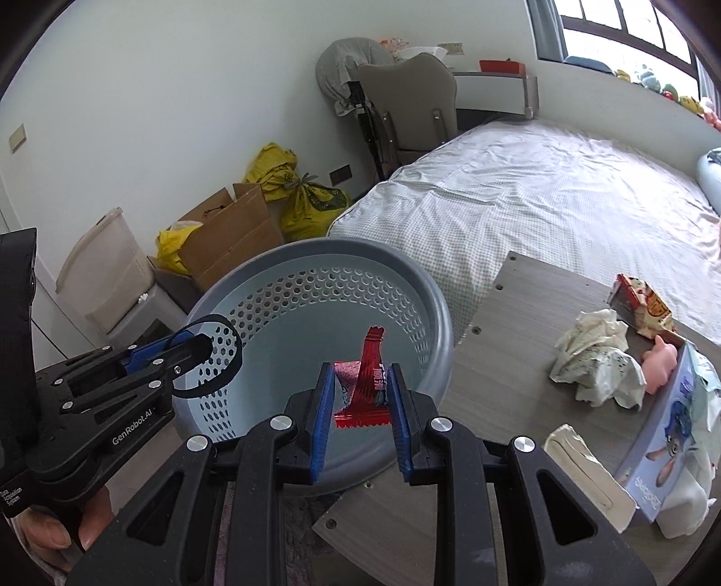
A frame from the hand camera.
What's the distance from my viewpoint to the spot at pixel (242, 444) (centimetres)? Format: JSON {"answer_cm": 6.9}
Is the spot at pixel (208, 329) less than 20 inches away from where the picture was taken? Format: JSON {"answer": true}
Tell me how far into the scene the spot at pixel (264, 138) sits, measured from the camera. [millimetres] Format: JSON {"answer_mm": 1104}
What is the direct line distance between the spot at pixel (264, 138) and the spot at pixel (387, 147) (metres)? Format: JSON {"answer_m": 0.623}
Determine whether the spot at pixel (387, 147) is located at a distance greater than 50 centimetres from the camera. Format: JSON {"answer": true}
